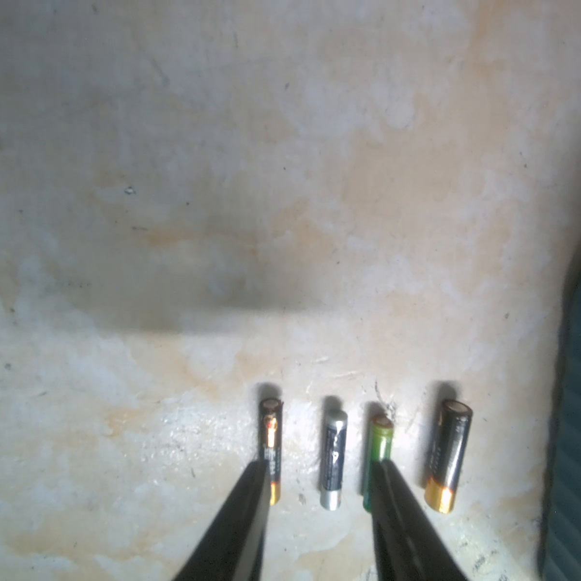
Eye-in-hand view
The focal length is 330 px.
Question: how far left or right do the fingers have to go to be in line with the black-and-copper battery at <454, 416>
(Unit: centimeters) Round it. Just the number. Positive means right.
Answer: 6

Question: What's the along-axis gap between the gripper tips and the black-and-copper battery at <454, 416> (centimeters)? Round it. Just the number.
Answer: 5

